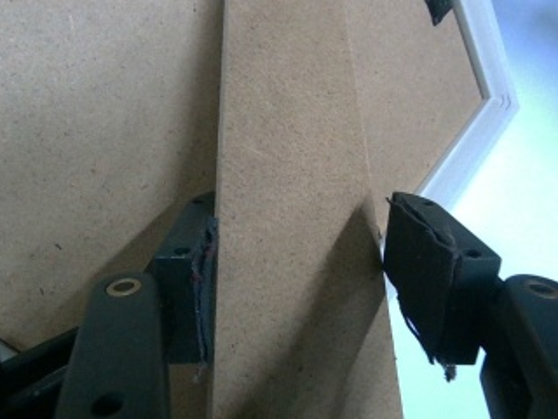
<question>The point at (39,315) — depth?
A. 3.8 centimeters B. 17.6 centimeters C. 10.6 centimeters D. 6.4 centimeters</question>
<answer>C. 10.6 centimeters</answer>
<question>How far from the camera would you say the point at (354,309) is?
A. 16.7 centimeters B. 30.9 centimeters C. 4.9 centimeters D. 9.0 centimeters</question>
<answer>D. 9.0 centimeters</answer>
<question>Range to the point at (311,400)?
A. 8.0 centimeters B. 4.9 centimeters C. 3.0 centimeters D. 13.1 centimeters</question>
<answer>A. 8.0 centimeters</answer>
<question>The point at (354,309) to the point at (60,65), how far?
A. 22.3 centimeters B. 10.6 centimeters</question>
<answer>B. 10.6 centimeters</answer>
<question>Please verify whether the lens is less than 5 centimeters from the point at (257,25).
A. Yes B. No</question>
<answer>B. No</answer>
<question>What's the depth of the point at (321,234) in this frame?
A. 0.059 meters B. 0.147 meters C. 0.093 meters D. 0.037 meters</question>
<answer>C. 0.093 meters</answer>
